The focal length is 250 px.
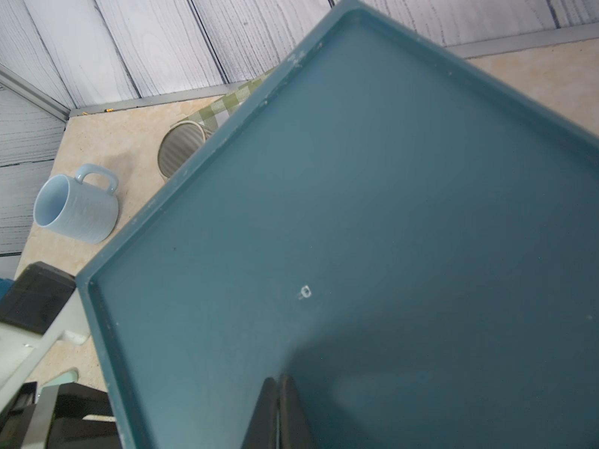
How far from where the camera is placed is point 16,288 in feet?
0.363

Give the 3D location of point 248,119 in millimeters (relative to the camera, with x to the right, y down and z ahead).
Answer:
(-27, -50, 128)

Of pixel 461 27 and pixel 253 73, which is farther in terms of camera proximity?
pixel 253 73

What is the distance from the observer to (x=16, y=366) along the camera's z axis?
114mm

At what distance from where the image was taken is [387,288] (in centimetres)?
9.7

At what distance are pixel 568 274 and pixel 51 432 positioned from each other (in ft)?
0.760

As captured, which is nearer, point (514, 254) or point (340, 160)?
point (514, 254)

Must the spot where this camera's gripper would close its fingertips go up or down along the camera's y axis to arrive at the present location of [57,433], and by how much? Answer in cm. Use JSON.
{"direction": "down", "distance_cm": 4.5}

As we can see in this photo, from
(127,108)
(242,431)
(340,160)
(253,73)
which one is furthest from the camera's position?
(127,108)

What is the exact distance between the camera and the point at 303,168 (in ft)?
0.392

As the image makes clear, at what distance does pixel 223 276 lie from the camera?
0.111m

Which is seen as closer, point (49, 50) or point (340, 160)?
point (340, 160)

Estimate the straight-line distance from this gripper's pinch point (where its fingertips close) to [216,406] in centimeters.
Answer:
3.0

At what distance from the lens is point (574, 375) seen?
0.080 meters

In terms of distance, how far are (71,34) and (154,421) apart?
2.157 feet

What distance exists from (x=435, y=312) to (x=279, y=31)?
442 millimetres

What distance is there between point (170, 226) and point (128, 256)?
0.089 ft

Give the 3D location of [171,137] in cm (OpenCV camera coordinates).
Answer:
(-18.4, -11.6, 35.1)

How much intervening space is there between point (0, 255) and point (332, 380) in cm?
82.6

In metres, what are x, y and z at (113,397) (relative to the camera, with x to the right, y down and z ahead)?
(-0.079, 0.068, 0.099)

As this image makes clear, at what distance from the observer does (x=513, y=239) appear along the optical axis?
0.094 metres

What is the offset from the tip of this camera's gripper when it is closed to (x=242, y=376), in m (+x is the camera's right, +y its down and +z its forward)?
(-0.016, 0.003, 0.003)

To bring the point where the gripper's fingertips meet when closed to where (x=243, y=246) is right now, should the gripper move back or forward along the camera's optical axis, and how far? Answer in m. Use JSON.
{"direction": "forward", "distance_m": 0.020}

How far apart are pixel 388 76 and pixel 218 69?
44.1cm

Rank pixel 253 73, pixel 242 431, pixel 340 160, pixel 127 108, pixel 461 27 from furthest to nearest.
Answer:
pixel 127 108
pixel 253 73
pixel 461 27
pixel 340 160
pixel 242 431

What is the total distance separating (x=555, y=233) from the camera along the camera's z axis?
0.092 metres

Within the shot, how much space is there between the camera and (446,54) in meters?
0.114
